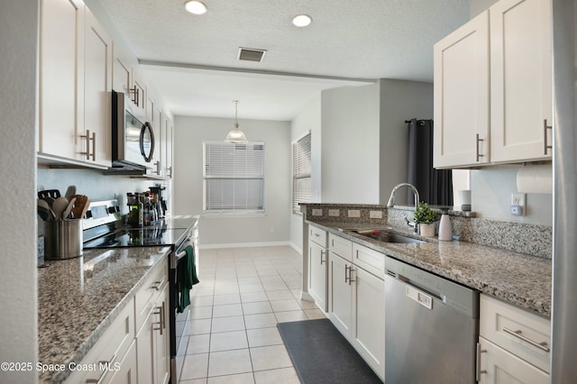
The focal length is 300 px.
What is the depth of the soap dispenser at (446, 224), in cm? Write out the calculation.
Edges: (445, 208), (445, 241)
True span ≈ 22.1 cm
Span in pixels = 241 - 208 = 33 px
Distance from the camera = focal length × true span / span in pixels = 300 × 22.1 / 33 = 200.9 cm
